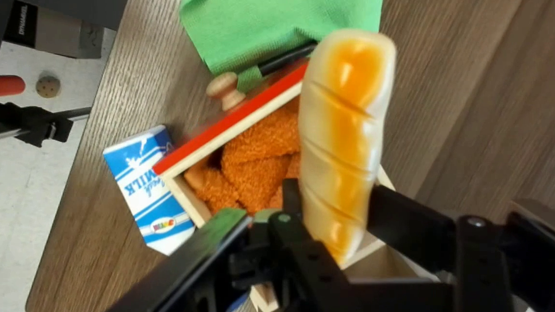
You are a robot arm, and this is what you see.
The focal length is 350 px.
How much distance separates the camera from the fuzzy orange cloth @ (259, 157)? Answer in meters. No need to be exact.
0.25 m

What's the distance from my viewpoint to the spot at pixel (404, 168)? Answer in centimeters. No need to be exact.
31 cm

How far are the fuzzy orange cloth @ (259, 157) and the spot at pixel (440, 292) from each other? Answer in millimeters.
176 mm

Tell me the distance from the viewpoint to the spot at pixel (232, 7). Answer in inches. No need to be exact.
10 in

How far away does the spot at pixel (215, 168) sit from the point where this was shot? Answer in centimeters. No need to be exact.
26 cm

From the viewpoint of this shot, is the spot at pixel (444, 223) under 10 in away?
Yes

